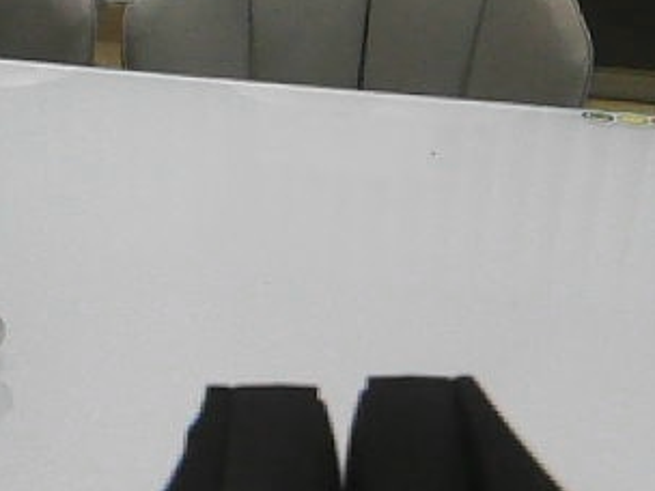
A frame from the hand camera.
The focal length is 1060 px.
what depth is point [552, 354] at
Use millimeters.
=> From where the picture was taken, point [552, 354] is about 514 mm away.
How far does point [328, 431] lie from the point of view of this shot in millimeters?
=> The range from the camera to point [328, 431] is 119 mm.
At what distance from the camera does point [223, 225] appear in millimeters?
=> The distance between the camera and point [223, 225] comes out to 618 mm.
Looking at this photo, what's the depth of point [298, 93] in millimeters?
=> The camera is separated from point [298, 93] by 851 mm.
What's the distance to point [503, 85] from the camera position in millimeters?
=> The depth of point [503, 85] is 1057 mm.
please estimate depth for point [468, 229]
Use millimeters.
=> From the lens, point [468, 229] is about 638 mm away.
